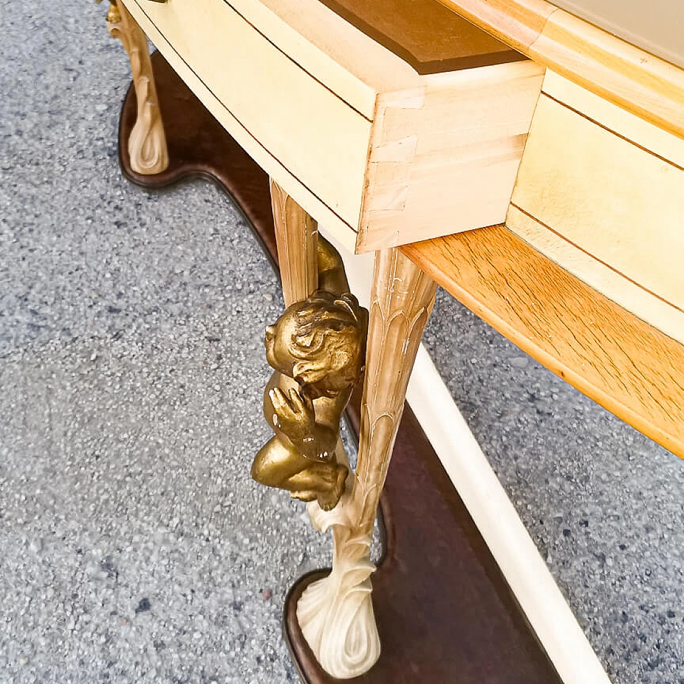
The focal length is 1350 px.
Work out how far the gilt cherub figure @ (312, 388) is from the camera's viewpoint. Report lengths in feet. Number only.
4.3
Could you estimate how far the spot at (31, 415) is from the camera, in feet? Number only.
6.1
Could you work out the distance between the open drawer @ (290, 23) and the gilt cherub figure @ (312, 388), in feet? Number only.
1.5
is the open drawer @ (290, 23) further away than 2 feet from cam
Answer yes or no.
yes
